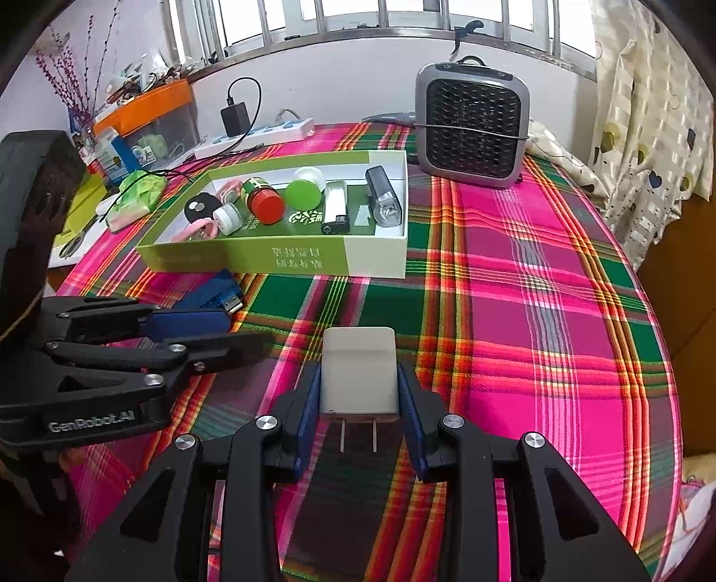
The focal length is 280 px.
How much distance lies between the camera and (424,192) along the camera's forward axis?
9.96 inches

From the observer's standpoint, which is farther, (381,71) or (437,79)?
(381,71)

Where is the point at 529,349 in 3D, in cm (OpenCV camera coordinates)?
(10.2, 3.0, 13.7)

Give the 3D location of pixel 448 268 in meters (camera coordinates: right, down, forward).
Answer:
(0.064, -0.021, 0.184)

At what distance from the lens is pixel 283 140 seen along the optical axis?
0.415 meters

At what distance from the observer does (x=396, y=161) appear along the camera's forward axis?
0.829ft

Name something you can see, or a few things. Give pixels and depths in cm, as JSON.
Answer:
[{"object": "black charger", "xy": [235, 119], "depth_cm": 40.9}, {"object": "red-capped jar", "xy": [264, 202], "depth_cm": 21.6}, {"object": "black flashlight", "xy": [383, 196], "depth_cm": 20.2}, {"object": "white plug adapter", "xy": [358, 372], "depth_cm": 10.9}, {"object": "grey fan heater", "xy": [470, 125], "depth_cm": 21.0}, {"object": "lighter", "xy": [335, 208], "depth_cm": 22.4}]

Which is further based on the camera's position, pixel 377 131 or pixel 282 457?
pixel 377 131

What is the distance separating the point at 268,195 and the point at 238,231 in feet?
0.155

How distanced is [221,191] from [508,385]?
1.066ft

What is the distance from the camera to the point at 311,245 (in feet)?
0.550

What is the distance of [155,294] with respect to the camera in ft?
0.650

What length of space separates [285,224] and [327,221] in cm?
4.6

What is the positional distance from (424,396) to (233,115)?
55.8 centimetres

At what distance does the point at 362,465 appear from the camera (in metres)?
0.111

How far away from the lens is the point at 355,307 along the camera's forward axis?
170 millimetres

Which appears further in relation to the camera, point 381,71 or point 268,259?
point 381,71

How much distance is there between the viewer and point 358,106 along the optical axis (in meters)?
0.534
